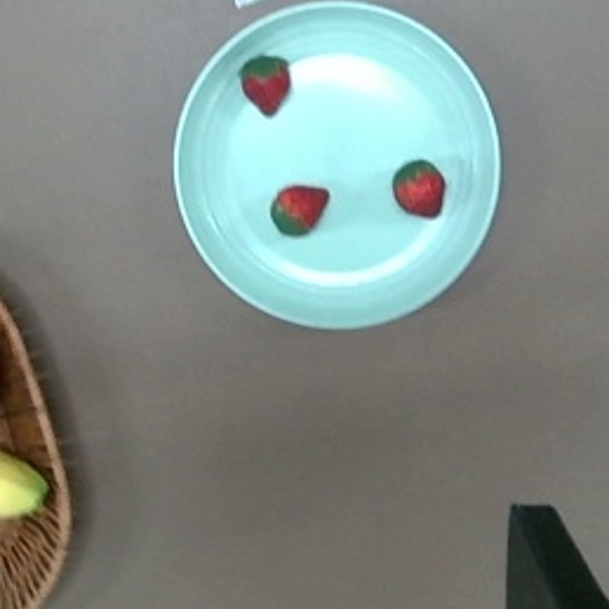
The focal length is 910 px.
In reality, the mint-green plate is 19.7 centimeters wide.
The distance from the camera to the brown wicker basket is 58.6 centimeters.
The strawberry @ column 419, row 186 lies at a distance from the mint-green plate @ column 382, row 97 of about 6.4 centimeters.
